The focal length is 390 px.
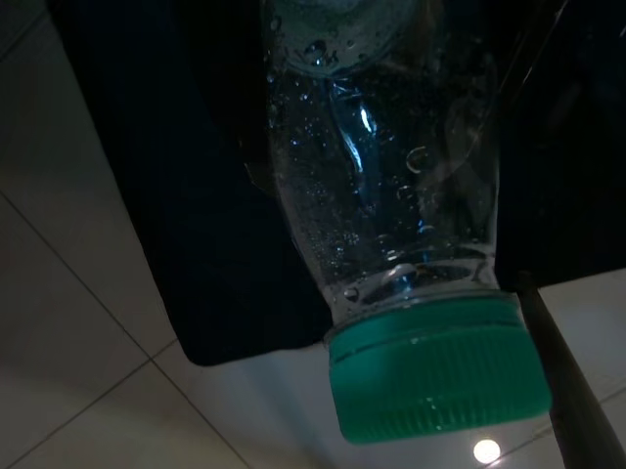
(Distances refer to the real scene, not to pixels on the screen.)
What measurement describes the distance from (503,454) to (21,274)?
3.537 feet

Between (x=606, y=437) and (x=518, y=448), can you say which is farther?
(x=518, y=448)

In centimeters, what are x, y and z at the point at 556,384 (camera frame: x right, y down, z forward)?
(24.0, 14.4, 38.6)

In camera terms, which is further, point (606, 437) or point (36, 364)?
point (36, 364)

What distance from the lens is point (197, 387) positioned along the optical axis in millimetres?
835

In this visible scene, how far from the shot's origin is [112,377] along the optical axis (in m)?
0.850

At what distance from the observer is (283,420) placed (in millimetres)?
830

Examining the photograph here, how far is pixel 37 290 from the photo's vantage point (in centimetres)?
83.6

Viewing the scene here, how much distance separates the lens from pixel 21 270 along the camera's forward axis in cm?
83.3

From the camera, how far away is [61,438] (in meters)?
0.895

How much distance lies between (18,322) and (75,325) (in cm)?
13.6

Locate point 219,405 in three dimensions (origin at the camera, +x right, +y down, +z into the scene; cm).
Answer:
(-20.3, 35.5, 83.8)

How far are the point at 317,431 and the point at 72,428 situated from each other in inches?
22.12

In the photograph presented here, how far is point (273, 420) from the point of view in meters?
0.832

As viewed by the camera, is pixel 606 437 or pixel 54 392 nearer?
pixel 606 437

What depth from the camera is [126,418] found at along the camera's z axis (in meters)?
0.867

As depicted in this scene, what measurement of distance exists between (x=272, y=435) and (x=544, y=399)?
0.863 metres
